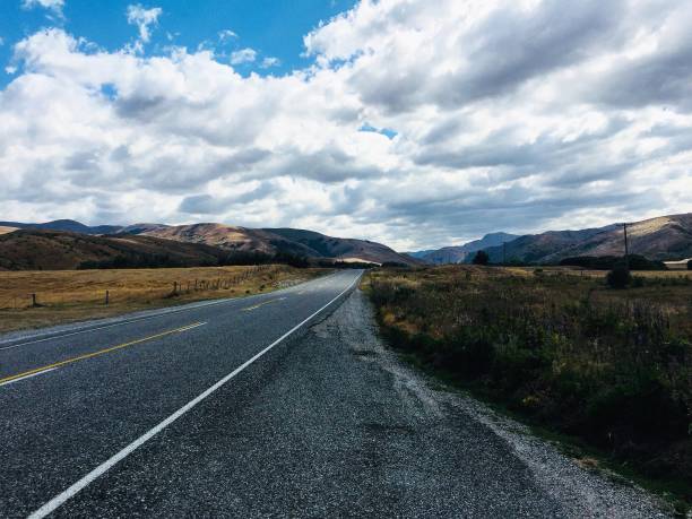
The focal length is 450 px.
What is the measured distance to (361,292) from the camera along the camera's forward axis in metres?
38.1

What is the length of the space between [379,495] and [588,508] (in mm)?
1919

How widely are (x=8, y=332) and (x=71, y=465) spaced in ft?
54.5

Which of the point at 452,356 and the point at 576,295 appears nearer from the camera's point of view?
the point at 452,356

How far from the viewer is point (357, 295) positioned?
113 ft

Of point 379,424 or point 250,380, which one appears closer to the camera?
point 379,424

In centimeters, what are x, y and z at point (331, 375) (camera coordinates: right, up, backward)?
(-29, -239, -916)

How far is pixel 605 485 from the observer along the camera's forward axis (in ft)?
15.1

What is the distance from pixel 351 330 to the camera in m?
16.2

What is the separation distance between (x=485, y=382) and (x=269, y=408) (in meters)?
4.46

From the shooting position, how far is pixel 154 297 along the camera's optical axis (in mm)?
37375

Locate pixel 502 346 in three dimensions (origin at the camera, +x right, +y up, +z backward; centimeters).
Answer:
(337, -187, -961)

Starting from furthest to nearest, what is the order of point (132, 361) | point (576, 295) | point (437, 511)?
point (576, 295) > point (132, 361) > point (437, 511)

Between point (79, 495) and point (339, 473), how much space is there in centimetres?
244

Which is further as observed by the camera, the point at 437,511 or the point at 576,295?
the point at 576,295

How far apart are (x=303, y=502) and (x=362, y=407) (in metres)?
3.05

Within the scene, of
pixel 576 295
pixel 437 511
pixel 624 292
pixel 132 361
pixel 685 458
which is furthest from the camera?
pixel 624 292

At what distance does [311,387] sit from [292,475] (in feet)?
11.9

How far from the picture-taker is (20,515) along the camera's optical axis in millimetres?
3777

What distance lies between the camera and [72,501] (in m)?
4.00

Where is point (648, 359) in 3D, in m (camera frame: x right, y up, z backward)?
(5.84, -1.92, -8.63)

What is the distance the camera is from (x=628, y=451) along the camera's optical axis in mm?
5539

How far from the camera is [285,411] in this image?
6.74 meters
